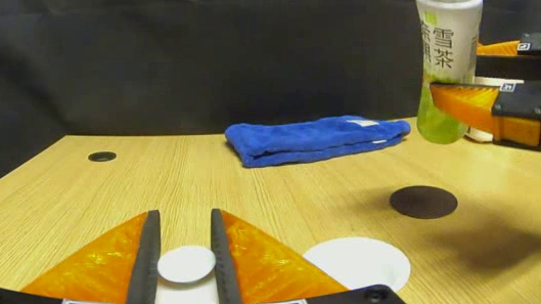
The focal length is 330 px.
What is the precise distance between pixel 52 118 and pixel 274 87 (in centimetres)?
53.7

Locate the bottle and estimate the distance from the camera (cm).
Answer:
(447, 40), 24.5 cm

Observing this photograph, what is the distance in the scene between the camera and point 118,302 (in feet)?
0.265

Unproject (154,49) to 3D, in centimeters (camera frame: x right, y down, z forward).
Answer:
(-24.0, -24.1, 62.1)

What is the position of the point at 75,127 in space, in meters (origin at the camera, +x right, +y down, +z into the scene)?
(-0.462, -0.049, 0.681)

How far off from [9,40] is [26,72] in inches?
3.83

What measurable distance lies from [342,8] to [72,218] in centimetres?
65.9

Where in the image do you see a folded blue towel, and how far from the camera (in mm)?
[309,140], 597 mm

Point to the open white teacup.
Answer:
(357, 262)

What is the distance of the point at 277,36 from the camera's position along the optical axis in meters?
0.643

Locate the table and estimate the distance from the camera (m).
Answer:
(37, 214), 0.330 m

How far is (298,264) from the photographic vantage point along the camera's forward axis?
112mm

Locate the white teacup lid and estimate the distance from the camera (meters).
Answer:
[186,291], 0.103 meters

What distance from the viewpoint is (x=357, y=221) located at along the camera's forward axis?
1.251 feet

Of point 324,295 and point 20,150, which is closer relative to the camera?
point 324,295

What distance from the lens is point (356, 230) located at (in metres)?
0.360

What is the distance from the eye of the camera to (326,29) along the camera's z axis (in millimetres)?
649

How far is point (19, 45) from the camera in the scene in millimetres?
543

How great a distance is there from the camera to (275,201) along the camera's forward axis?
445 millimetres

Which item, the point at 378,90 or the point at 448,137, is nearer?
the point at 448,137

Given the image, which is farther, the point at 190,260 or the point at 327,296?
the point at 190,260

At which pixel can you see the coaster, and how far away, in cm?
(423, 202), 40.1 cm

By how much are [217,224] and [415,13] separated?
29.10 inches
